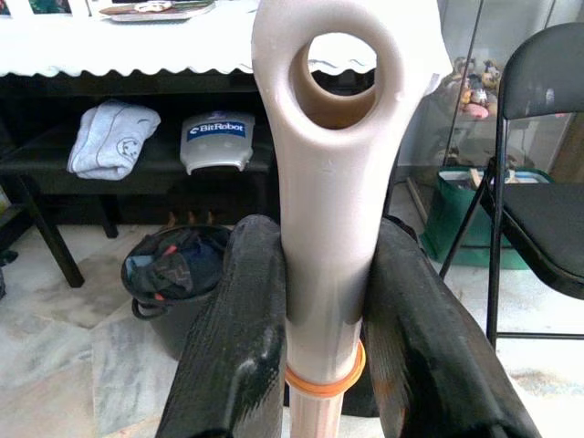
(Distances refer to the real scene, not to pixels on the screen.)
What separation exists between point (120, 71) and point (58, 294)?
73.0 cm

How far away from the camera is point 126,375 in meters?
0.90

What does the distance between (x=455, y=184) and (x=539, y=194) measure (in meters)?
0.31

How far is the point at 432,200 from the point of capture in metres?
1.21

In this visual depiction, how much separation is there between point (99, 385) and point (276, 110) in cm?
103.5

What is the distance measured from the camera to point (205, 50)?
766mm

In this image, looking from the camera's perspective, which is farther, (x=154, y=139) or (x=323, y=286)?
(x=154, y=139)

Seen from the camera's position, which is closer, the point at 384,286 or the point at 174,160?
the point at 384,286

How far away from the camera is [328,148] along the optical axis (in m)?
0.06

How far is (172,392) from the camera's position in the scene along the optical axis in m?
0.06

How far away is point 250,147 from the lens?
872 mm

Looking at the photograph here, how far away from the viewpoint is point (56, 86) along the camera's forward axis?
0.83 meters

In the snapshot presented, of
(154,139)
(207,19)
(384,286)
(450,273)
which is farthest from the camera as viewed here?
(450,273)

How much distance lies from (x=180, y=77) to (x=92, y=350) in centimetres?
72.9

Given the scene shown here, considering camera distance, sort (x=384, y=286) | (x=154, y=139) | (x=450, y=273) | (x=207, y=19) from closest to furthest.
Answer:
1. (x=384, y=286)
2. (x=207, y=19)
3. (x=154, y=139)
4. (x=450, y=273)

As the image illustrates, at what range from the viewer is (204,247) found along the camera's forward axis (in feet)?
2.89

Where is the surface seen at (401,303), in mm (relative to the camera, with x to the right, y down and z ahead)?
(19, 16, 67)

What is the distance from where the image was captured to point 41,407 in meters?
0.85

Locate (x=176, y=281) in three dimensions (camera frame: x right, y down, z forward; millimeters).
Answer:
(-256, 143, 795)

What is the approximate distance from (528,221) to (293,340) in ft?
2.62

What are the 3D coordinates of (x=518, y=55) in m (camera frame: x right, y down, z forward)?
(0.455, -0.326, 0.756)

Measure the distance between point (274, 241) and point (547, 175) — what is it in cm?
132.7

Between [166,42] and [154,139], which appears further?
[154,139]
